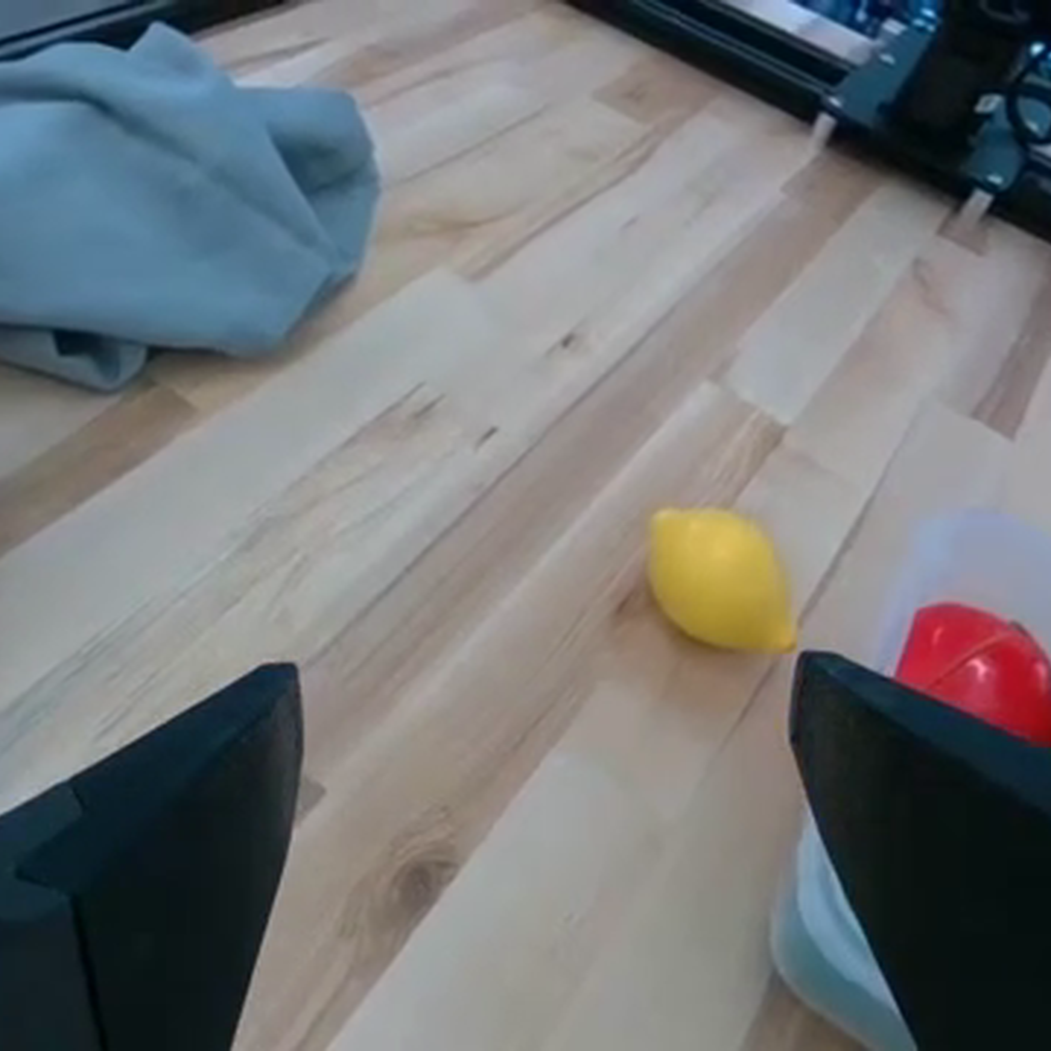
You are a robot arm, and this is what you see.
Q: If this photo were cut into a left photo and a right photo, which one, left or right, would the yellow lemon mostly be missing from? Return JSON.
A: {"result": "left"}
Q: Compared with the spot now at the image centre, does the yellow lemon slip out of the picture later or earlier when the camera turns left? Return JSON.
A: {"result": "earlier"}
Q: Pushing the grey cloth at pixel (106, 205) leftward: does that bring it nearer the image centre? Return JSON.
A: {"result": "no"}
